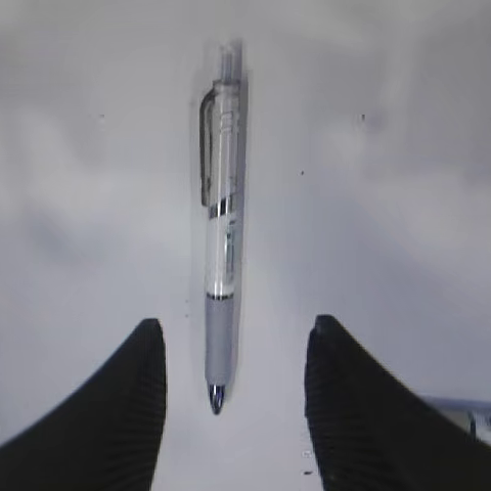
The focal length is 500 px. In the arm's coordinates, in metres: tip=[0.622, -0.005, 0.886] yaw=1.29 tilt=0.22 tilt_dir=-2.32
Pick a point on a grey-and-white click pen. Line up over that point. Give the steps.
Grey-and-white click pen: at (222, 230)
Going straight down, the gripper lands at: (272, 218)
Offset right in the picture ≈ -0.020 m
Offset up in the picture ≈ -0.005 m
Picture right, in the arm's axes = (cos(yaw), sin(yaw)) = (cos(1.29), sin(1.29)) = (0.277, 0.961)
Picture up, in the arm's axes = (-sin(yaw), cos(yaw)) = (-0.961, 0.277)
Move = offset right * picture right + offset up * picture up = -0.020 * (0.277, 0.961) + (-0.005) * (-0.961, 0.277) = (-0.001, -0.021) m
Target = tip + move = (0.622, -0.005) + (-0.001, -0.021) = (0.621, -0.026) m
Length of the move = sqrt((-0.001)^2 + (-0.021)^2) = 0.021 m
Already lined up (within 0.02 m)? 0.021 >= 0.02, so no
